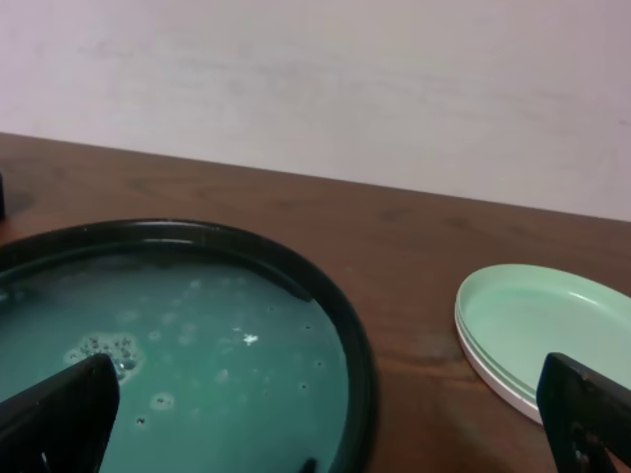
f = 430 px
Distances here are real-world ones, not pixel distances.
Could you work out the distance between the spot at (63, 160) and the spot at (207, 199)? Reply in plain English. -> approx 23.5 cm
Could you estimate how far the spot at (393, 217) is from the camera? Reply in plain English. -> Roughly 54.1 cm.
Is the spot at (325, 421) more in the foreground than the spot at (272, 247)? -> Yes.
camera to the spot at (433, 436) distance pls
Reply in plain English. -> 27.7 cm.
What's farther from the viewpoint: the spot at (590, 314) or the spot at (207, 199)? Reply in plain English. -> The spot at (207, 199) is the farther one.
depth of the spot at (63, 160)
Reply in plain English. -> The spot at (63, 160) sits about 60.3 cm away.
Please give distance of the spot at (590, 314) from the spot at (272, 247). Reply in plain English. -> Just about 30.2 cm.
